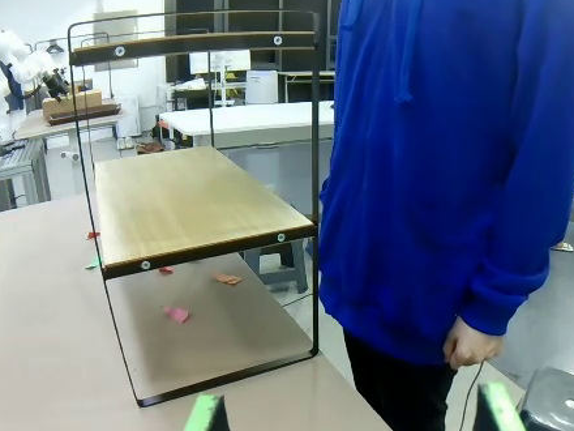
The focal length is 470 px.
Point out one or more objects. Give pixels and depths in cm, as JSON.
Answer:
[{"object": "person", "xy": [462, 136], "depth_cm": 51.9}]

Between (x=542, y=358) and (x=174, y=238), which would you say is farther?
(x=542, y=358)

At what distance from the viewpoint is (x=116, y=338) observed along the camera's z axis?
554mm

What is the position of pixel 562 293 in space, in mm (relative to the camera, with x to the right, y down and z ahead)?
(1457, 387, 2159)

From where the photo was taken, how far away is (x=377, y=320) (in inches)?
27.31

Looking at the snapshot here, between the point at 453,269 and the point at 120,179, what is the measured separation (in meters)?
0.46

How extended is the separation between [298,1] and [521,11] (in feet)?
24.36

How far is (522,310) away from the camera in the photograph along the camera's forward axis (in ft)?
6.69

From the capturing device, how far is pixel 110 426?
414mm

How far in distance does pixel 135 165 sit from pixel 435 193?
1.439ft

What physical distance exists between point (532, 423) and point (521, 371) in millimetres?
796

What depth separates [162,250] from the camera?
0.41 m

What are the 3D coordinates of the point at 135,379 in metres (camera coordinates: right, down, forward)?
(-0.172, 0.177, 0.482)

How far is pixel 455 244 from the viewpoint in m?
0.56

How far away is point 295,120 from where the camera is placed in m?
2.08

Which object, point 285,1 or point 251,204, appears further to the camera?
point 285,1

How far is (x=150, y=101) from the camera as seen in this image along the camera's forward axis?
6366 mm

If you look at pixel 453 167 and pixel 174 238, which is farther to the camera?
pixel 453 167
